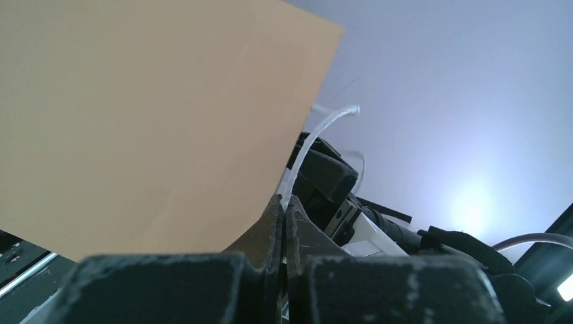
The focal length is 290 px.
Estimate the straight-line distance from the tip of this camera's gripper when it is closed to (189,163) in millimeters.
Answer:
55

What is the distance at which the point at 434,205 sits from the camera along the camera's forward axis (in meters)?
0.847

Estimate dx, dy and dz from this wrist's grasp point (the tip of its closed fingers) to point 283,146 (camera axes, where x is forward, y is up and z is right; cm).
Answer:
(0.6, 2.7, -0.1)

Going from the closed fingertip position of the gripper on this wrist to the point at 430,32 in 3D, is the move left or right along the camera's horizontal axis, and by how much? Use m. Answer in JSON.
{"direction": "right", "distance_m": 0.325}

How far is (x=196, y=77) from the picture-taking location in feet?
0.515

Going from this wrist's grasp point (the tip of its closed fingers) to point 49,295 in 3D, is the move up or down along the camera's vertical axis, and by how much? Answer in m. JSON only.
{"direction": "down", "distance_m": 0.168}

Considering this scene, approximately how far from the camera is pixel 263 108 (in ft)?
0.507

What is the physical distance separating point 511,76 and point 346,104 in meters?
0.374

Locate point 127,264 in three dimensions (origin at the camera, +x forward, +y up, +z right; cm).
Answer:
(3.3, -1.2, -1.8)

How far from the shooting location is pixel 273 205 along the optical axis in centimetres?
12.0

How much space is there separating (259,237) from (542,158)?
2.913 ft

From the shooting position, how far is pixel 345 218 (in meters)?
0.151

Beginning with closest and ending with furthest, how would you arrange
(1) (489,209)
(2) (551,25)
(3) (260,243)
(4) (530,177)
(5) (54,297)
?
(3) (260,243), (5) (54,297), (2) (551,25), (4) (530,177), (1) (489,209)

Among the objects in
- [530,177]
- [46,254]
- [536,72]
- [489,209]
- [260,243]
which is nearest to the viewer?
[260,243]

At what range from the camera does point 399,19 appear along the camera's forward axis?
66.3cm

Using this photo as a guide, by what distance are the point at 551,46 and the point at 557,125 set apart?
18.2 cm

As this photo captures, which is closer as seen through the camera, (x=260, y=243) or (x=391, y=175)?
(x=260, y=243)

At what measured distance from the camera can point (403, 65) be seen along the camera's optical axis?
70.2cm

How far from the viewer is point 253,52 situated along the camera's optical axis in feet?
0.506

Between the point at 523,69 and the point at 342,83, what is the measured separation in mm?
398

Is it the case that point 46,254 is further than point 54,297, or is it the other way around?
point 54,297

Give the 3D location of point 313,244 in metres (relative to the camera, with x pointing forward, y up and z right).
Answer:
(0.081, -0.023, 0.007)

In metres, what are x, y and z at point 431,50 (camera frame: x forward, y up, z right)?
(0.671, 0.263, 0.334)

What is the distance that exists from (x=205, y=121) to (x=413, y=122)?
0.711m

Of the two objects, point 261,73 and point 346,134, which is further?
point 346,134

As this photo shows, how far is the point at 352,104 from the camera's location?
778 mm

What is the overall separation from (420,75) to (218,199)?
0.694 metres
